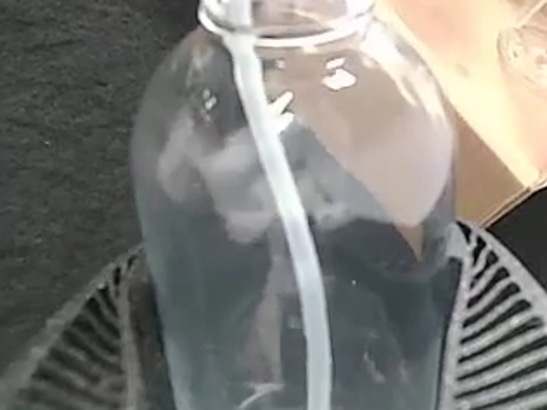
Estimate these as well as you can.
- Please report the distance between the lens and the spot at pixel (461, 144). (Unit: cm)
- It's about 21.2 centimeters away.
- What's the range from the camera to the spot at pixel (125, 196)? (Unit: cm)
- 21.7 centimeters.
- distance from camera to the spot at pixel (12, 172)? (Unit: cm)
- 21.0 centimeters.
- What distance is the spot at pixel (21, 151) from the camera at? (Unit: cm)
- Its depth is about 21.3 centimeters.
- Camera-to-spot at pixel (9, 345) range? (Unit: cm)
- It's 19.1 centimeters away.
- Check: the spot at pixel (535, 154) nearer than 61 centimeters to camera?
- Yes
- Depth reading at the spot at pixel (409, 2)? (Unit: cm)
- Approximately 29.5 centimeters.
